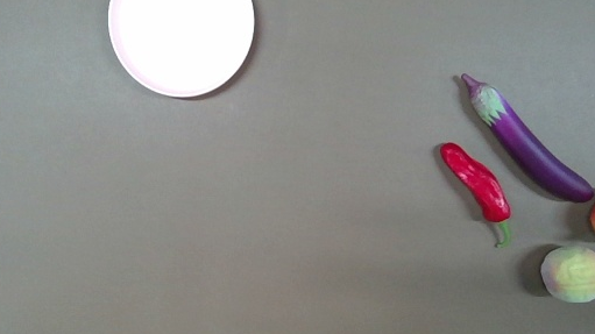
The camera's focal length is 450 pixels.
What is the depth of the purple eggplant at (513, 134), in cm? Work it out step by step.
Actual span ≈ 23.0 cm
Edges: (467, 87), (580, 202)
Span in pixels = √((580 - 467)² + (202 - 87)²) = 161 px
Depth = focal length × actual span / span in pixels = 450 × 23.0 / 161 = 64.3 cm
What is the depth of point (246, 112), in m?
0.646
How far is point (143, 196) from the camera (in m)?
0.671
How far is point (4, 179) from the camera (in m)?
0.674
